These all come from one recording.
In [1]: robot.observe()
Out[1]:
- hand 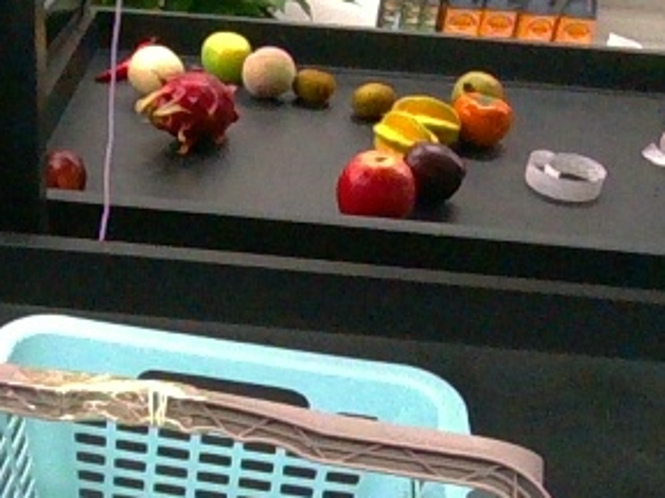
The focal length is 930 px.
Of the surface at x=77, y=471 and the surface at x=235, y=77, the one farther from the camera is the surface at x=235, y=77.
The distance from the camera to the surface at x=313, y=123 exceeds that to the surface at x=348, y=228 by 43 cm.
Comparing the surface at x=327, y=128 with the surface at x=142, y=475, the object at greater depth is the surface at x=327, y=128.
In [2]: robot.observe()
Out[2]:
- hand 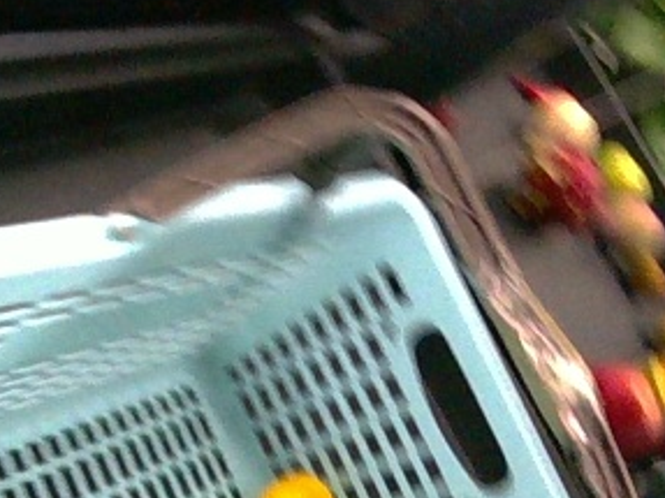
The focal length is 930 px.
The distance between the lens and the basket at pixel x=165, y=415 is 59 cm.
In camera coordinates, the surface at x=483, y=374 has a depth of 52 cm.
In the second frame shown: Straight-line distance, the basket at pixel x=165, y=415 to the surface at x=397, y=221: 20 cm.
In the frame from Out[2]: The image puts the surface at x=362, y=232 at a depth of 53 cm.
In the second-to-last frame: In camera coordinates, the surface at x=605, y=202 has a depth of 132 cm.
